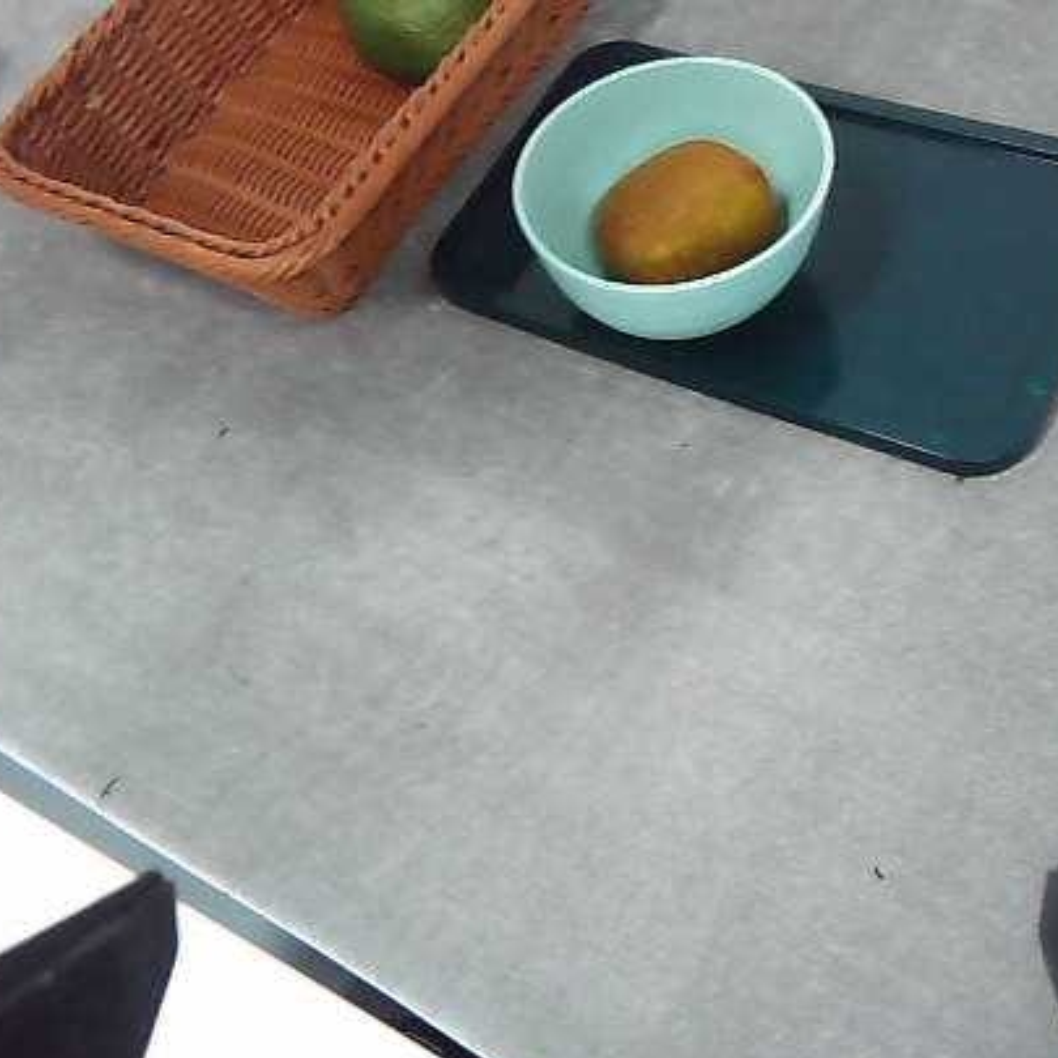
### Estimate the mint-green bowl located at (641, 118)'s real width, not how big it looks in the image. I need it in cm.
About 12.2 cm, judging by the image.

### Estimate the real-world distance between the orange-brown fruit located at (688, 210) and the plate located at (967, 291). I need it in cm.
Best guess: 11.4 cm.

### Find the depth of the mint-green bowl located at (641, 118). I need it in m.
Maybe 0.482 m.

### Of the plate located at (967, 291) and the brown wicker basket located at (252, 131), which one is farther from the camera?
I'd go with the brown wicker basket.

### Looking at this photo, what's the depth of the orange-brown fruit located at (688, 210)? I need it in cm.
44.6 cm, roughly.

